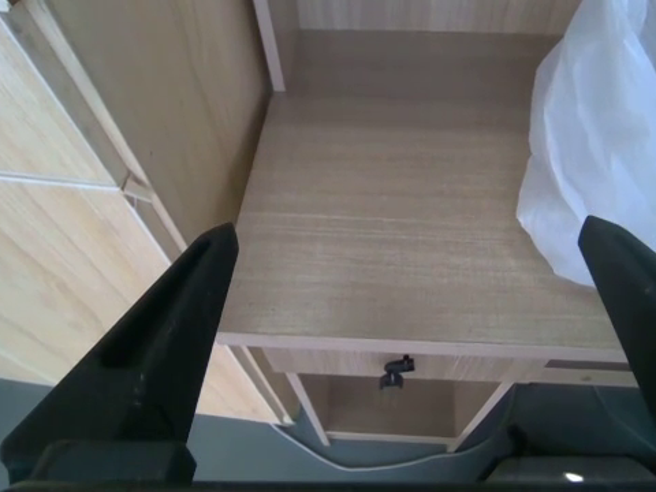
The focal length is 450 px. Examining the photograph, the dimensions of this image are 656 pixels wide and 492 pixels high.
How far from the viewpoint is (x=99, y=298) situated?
52.1cm

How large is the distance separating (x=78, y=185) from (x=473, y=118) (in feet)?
1.333

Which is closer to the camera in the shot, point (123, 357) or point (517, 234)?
point (123, 357)

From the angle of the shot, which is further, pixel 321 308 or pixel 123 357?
pixel 321 308

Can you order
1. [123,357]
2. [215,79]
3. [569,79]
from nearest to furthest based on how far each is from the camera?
[123,357] → [569,79] → [215,79]

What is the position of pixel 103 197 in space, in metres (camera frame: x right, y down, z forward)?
(-0.166, -0.036, 0.352)

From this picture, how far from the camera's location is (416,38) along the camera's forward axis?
0.620m

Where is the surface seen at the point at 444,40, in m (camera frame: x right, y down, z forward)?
(0.160, -0.282, 0.617)

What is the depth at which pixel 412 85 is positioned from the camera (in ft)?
1.845

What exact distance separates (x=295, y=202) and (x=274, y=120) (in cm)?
12.9

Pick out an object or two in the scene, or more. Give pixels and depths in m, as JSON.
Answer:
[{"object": "shopping bag", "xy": [638, 151], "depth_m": 0.338}]

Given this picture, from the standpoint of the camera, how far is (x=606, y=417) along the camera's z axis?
96.3 cm

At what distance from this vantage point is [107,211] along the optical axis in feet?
1.207

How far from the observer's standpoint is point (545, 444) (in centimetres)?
94.4

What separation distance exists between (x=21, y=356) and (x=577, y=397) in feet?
3.678

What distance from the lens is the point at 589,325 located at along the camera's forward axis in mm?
367

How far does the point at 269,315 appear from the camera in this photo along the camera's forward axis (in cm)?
39.3

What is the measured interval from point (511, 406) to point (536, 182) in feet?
2.471
